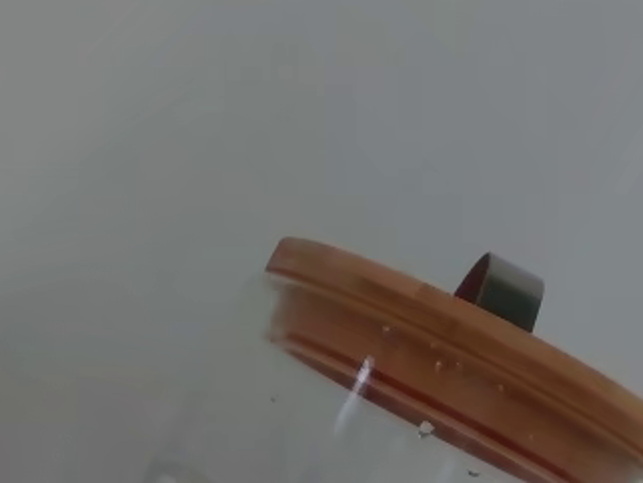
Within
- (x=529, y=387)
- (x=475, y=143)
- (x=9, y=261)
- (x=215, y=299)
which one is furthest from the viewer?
(x=475, y=143)

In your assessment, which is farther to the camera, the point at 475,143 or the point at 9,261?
the point at 475,143

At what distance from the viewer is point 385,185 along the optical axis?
55.8 centimetres

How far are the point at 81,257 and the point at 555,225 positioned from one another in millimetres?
246

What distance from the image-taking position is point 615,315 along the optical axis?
63.7cm

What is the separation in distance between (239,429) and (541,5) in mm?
297

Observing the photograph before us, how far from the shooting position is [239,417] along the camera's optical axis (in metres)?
0.38

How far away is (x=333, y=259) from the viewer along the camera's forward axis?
0.38 m

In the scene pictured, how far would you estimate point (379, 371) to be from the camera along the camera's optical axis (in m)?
0.36

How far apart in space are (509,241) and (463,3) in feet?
0.38

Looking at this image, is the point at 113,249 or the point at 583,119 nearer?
the point at 113,249

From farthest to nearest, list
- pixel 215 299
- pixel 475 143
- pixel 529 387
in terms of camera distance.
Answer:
1. pixel 475 143
2. pixel 215 299
3. pixel 529 387

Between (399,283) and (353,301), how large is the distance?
0.01 metres

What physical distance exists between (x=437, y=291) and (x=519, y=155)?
0.25 meters

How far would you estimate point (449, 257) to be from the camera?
57.9cm

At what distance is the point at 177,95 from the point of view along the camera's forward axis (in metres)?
0.50

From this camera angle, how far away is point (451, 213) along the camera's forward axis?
1.903ft

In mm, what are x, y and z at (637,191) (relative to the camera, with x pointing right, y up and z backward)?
(157, 24, -637)

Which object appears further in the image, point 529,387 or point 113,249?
point 113,249

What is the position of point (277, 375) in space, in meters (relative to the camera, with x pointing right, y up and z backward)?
(-0.014, -0.042, -0.381)

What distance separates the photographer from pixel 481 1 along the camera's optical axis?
57.0 cm

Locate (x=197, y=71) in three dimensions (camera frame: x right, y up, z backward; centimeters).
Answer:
(-5.1, 7.0, -50.1)

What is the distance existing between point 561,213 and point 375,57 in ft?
0.44
